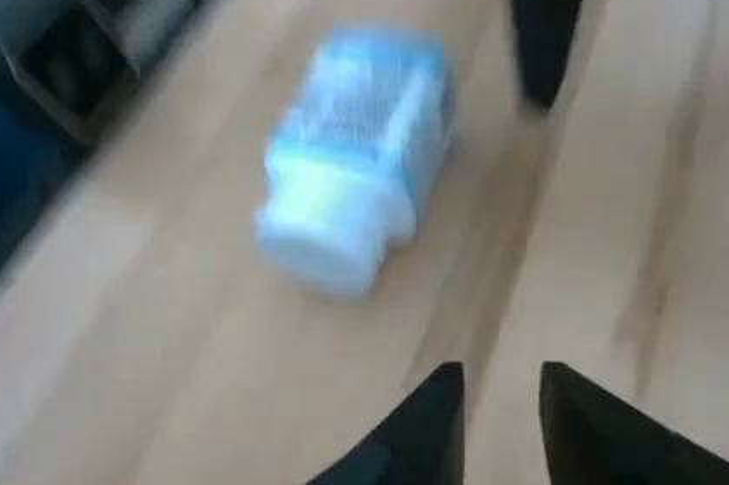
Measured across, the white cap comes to 0.039 m.
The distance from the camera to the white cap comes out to 0.164 m.
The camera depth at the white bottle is 0.174 m.
